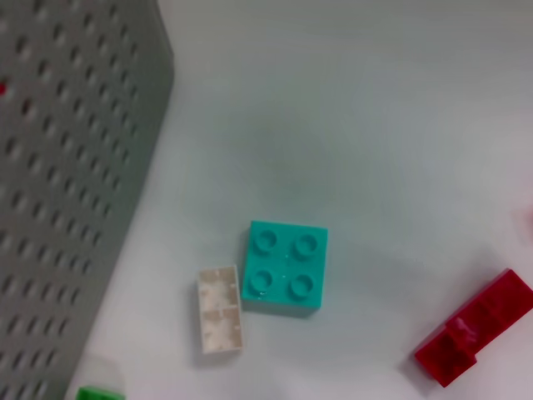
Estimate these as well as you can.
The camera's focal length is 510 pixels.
If a scanner bar swept this photo starting at its right side, which would it pass over sooner, the dark red block at pixel (479, 325) or the teal block at pixel (285, 266)?
Answer:
The dark red block.
Of the two sideways gaps around the dark red block at pixel (479, 325), is the gap to the left border the larger one?
Answer:
Yes.
